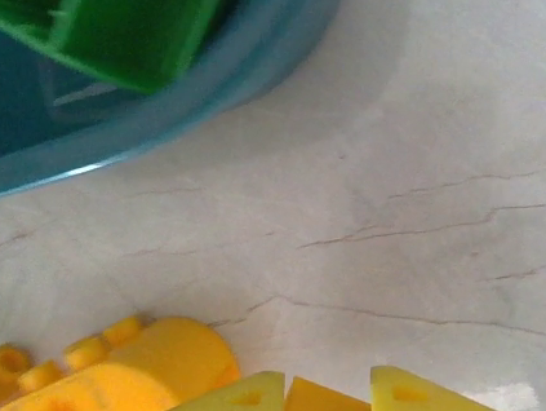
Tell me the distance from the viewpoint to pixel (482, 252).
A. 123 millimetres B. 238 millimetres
A
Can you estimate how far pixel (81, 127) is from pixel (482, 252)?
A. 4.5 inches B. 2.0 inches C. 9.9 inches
A
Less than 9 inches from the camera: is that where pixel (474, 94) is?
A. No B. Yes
B
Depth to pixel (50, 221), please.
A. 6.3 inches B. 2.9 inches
A
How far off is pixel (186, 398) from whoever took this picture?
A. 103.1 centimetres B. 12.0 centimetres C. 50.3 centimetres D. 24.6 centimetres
B
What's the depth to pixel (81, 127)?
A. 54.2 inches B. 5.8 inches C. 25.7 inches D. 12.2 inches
B
